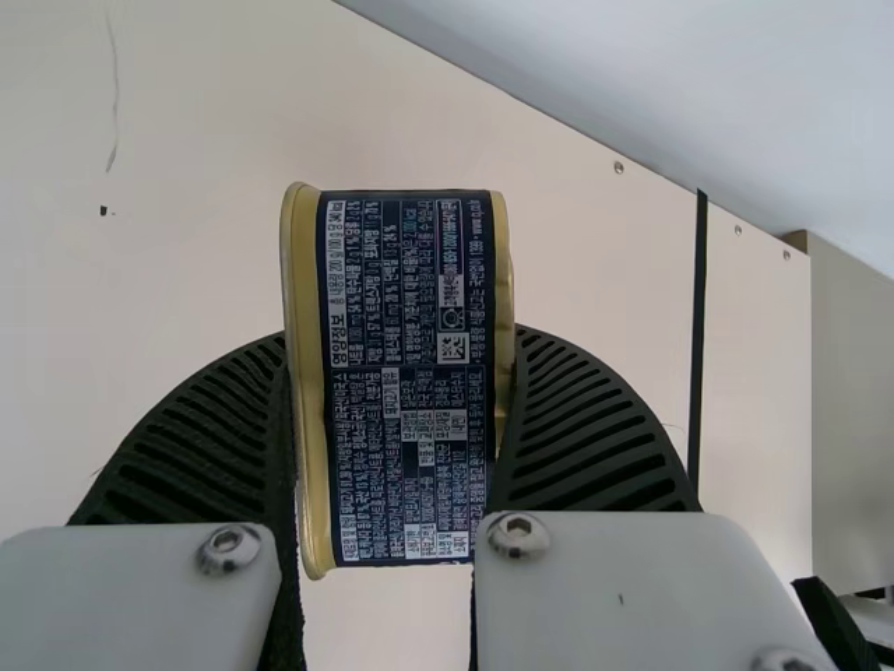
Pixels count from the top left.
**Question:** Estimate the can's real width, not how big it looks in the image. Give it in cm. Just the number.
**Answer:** 4.6

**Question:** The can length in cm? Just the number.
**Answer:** 8.1

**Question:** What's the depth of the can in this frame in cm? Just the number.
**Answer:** 11.4

